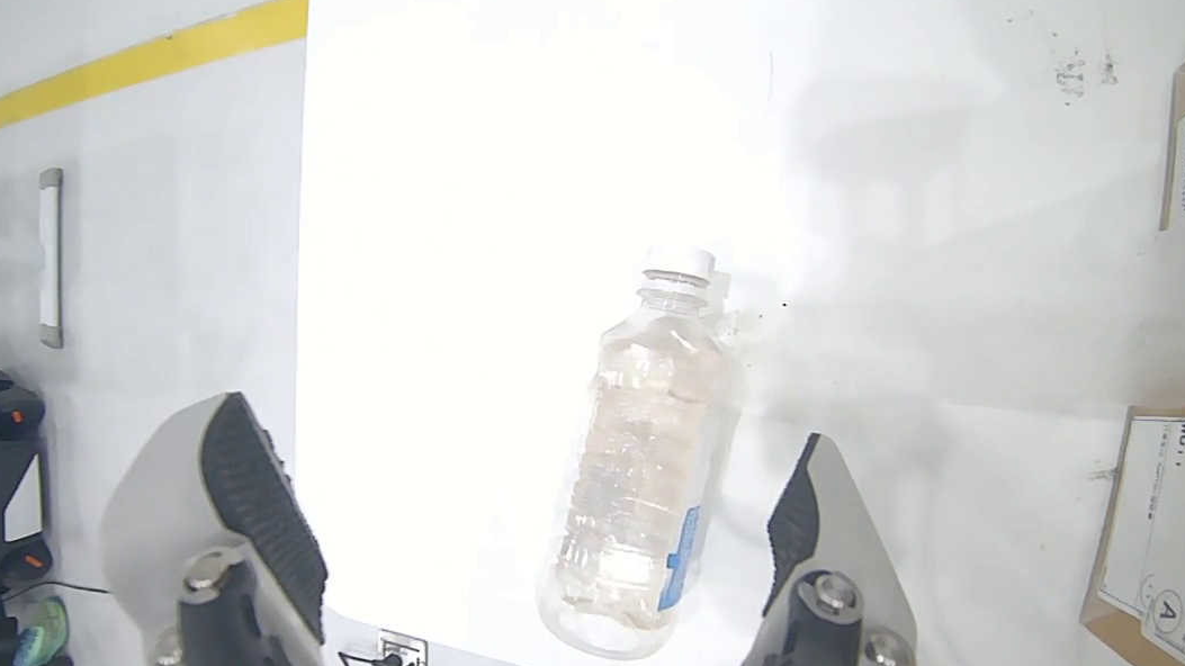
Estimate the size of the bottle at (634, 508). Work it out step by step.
Real size ≈ 21.5 cm
Opposite edges: (599, 654), (698, 249)
Apparent size = sqrt((698 - 599)^2 + (654 - 249)^2) = 417 px
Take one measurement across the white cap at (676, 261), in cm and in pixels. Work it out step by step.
Real size ≈ 3.5 cm
Opposite edges: (646, 255), (714, 270)
Apparent size = sqrt((714 - 646)^2 + (270 - 255)^2) = 70 px
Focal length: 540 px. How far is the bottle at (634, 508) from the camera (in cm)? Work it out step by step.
Distance = focal length * real size / apparent size = 540 * 21.5 / 417 = 27.8 cm
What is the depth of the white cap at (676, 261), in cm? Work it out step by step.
Distance = focal length * real size / apparent size = 540 * 3.5 / 70 = 27.0 cm
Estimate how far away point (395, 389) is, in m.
0.33
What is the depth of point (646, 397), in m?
0.28
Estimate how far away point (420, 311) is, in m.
0.32
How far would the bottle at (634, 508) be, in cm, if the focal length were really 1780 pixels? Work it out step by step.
Distance = focal length * real size / apparent size = 1780 * 21.5 / 417 = 91.8 cm
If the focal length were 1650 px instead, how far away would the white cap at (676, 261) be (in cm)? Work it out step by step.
Distance = focal length * real size / apparent size = 1650 * 3.5 / 70 = 82.5 cm
